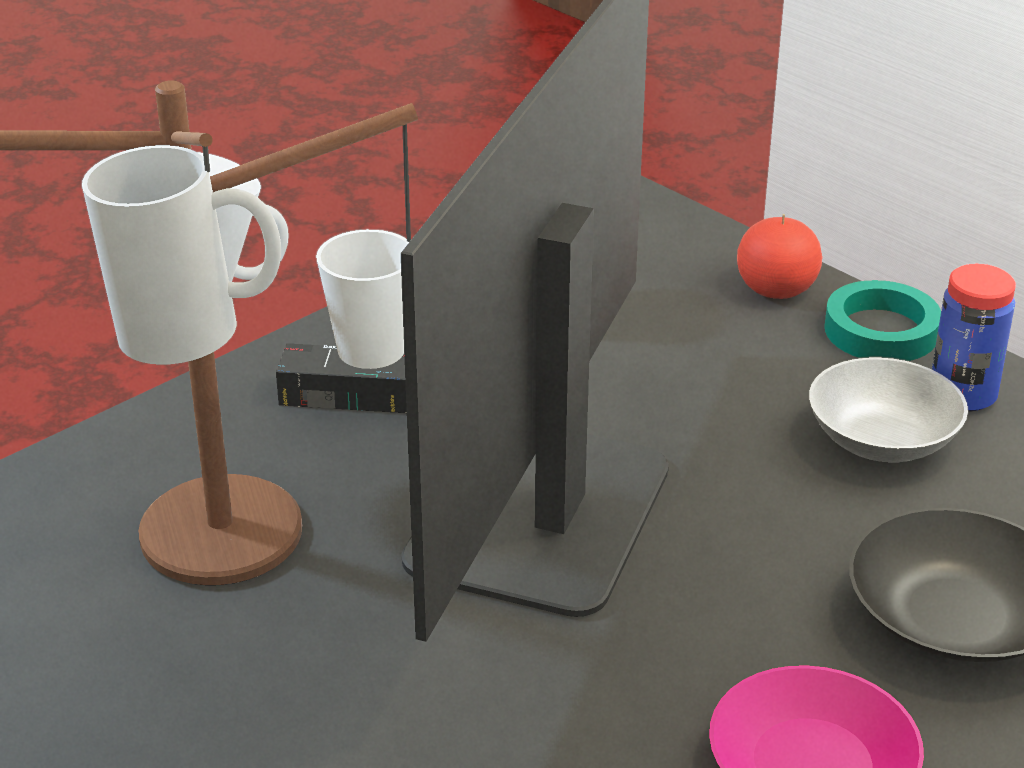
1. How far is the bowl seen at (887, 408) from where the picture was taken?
1.61 m.
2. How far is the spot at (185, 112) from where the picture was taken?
1.26 m.
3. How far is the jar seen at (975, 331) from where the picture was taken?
1.57 m.
